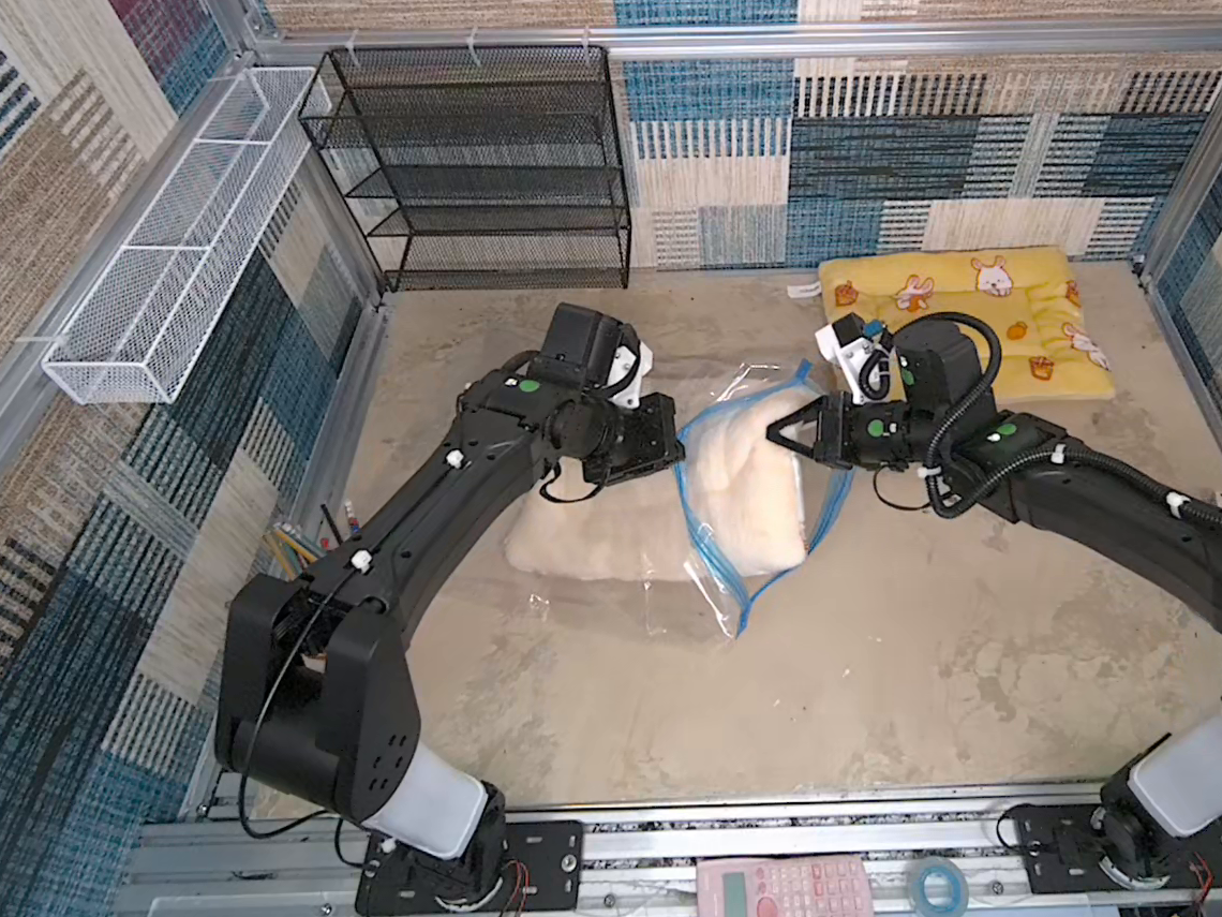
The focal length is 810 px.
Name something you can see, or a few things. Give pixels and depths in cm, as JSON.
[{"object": "pink calculator", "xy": [750, 912], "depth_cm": 71.5}, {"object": "white wire mesh basket", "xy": [145, 324], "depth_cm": 71.9}, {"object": "black wire mesh shelf", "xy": [465, 168], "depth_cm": 110.8}]
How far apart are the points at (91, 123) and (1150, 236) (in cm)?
129.7
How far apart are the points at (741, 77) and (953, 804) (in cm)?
84.6
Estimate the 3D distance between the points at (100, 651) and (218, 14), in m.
0.663
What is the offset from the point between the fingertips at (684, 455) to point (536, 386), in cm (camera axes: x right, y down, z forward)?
-10.1, -8.1, -22.5
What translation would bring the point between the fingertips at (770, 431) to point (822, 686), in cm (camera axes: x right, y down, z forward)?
5.6, 27.1, 3.0
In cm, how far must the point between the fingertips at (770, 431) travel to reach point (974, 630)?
32.4
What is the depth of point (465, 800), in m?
0.631
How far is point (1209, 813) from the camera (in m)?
0.595
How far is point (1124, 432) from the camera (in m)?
1.049
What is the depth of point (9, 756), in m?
0.639
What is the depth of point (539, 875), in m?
0.740
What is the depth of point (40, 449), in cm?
66.9
